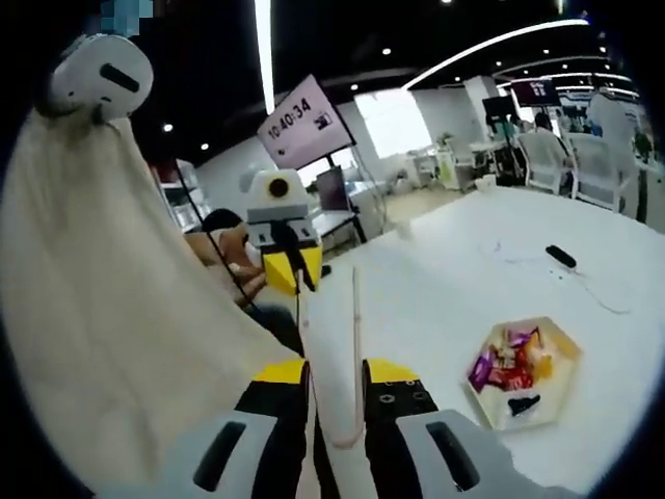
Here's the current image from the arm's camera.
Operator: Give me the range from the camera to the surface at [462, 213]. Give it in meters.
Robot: 0.827 meters
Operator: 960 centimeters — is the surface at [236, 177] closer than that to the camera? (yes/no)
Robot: Yes
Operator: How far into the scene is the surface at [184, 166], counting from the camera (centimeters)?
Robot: 255.1 centimeters
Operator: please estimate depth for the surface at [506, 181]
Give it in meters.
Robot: 2.813 meters
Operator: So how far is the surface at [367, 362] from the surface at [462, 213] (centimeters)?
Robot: 93.0 centimeters
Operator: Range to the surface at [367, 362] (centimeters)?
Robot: 10.4 centimeters
